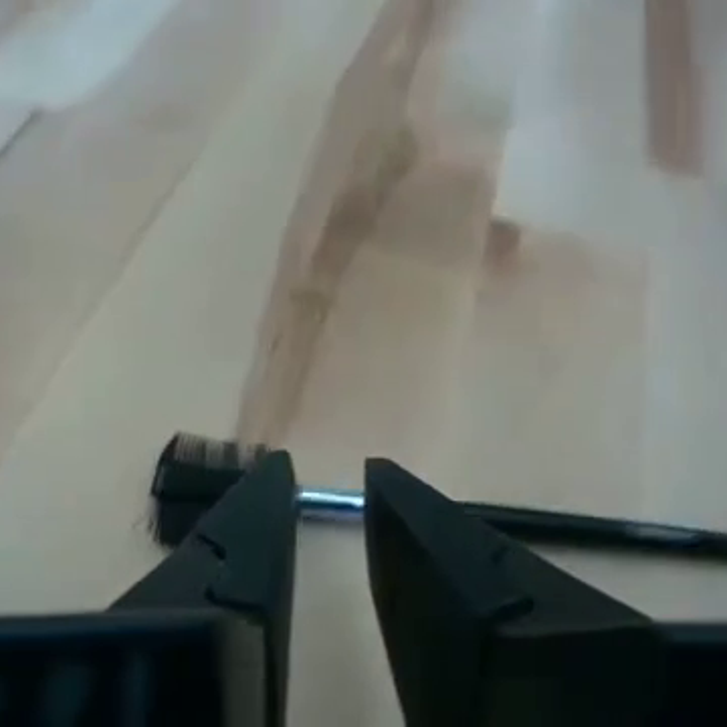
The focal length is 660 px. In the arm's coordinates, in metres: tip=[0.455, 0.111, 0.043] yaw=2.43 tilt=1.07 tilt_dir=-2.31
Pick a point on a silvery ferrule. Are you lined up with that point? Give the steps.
Silvery ferrule: at (328, 503)
Going straight down, the gripper lands at: (321, 551)
Error right in the image ~ 0.001 m
Error up in the image ~ 0.009 m
Image right, in the arm's axes = (cos(yaw), sin(yaw)) = (cos(2.43), sin(2.43)) = (-0.757, 0.653)
Image up, in the arm's axes = (-sin(yaw), cos(yaw)) = (-0.653, -0.757)
Move = error right * image right + error up * image up = 0.001 * (-0.757, 0.653) + 0.009 * (-0.653, -0.757) = (-0.007, -0.006) m
New position = tip + move = (0.455, 0.111) + (-0.007, -0.006) = (0.448, 0.105) m
Distance to move = sqrt((-0.007)**2 + (-0.006)**2) = 0.009 m
Lined up (within 0.02 m)? 0.009 < 0.02, so yes
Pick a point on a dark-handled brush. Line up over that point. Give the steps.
Dark-handled brush: at (635, 534)
Going straight down, the gripper lands at: (321, 551)
Error right in the image ~ 0.063 m
Error up in the image ~ 0.005 m
Image right, in the arm's axes = (cos(yaw), sin(yaw)) = (cos(2.43), sin(2.43)) = (-0.757, 0.653)
Image up, in the arm's axes = (-sin(yaw), cos(yaw)) = (-0.653, -0.757)
Move = error right * image right + error up * image up = 0.063 * (-0.757, 0.653) + 0.005 * (-0.653, -0.757) = (-0.051, 0.037) m
New position = tip + move = (0.455, 0.111) + (-0.051, 0.037) = (0.404, 0.148) m
Distance to move = sqrt((-0.051)**2 + 0.037**2) = 0.063 m
Lined up already (within 0.02 m)? 0.063 >= 0.02, so no
